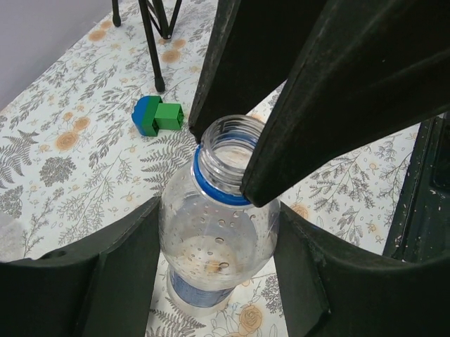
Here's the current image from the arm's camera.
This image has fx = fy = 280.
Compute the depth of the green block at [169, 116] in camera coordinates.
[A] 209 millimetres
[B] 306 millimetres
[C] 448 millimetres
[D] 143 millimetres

C

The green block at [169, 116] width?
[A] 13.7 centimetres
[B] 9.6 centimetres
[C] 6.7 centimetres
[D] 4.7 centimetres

D

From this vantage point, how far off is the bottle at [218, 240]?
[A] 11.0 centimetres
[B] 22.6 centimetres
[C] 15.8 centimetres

A

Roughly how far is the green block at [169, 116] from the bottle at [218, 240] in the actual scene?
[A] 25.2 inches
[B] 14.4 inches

B

